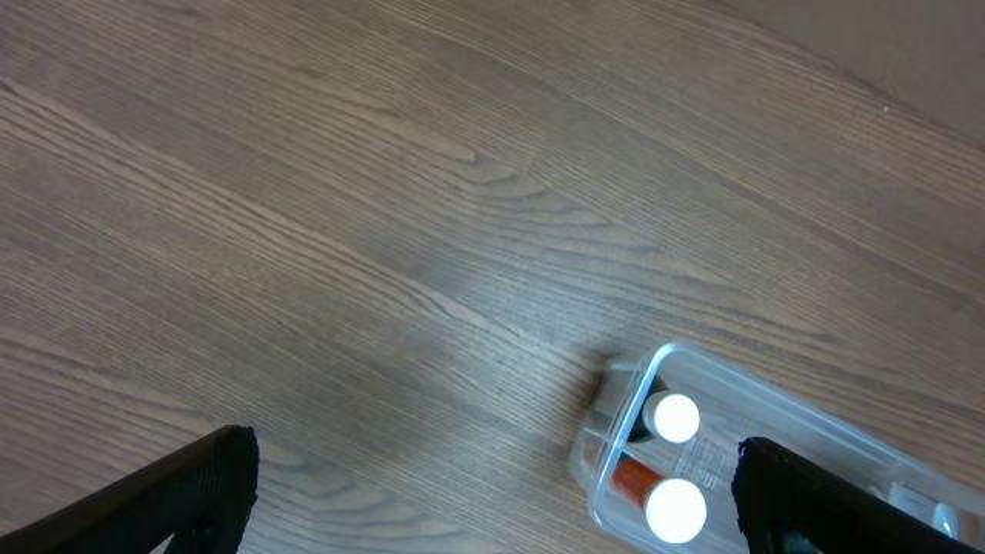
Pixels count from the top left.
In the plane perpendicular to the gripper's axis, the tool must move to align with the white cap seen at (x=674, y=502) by 0.10 meters to the right and 0.16 meters down.
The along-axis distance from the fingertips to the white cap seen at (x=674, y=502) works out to 0.12 meters.
